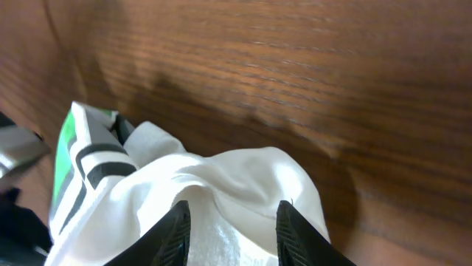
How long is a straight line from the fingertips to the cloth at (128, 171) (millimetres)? 59 millimetres.
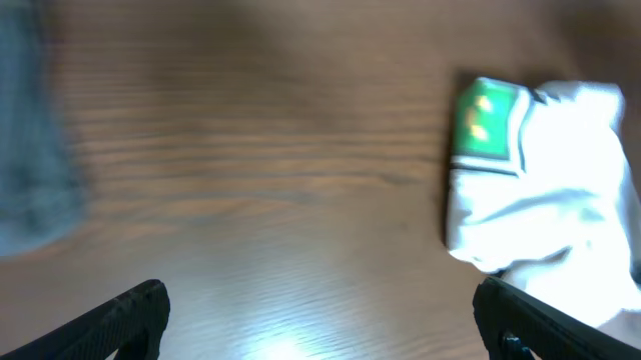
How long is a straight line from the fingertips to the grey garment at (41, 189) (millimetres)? 206 millimetres.
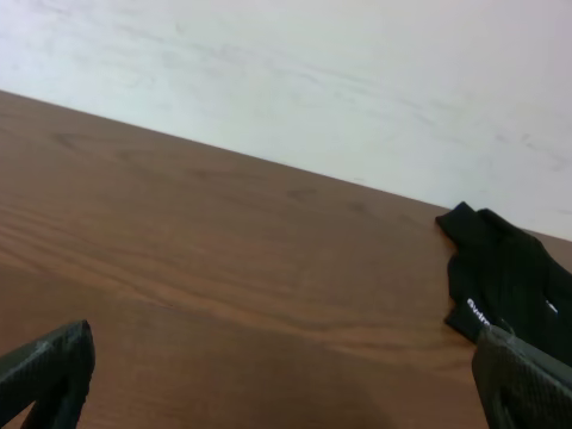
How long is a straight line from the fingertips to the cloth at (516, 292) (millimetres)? 427 millimetres.
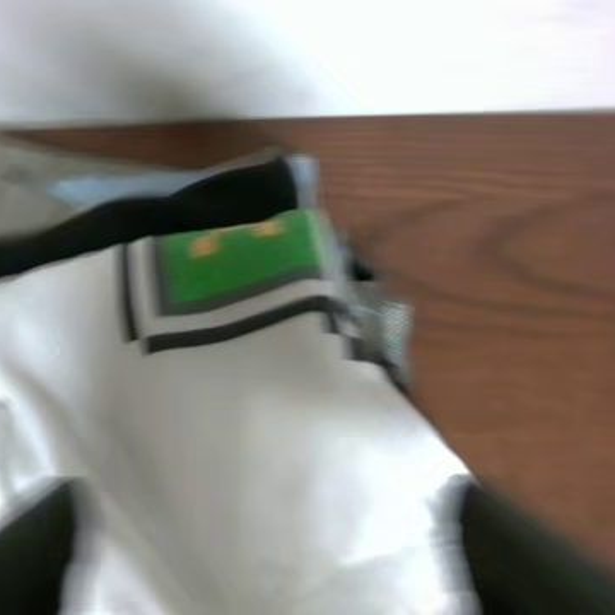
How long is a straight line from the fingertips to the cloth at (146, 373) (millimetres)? 113 millimetres.
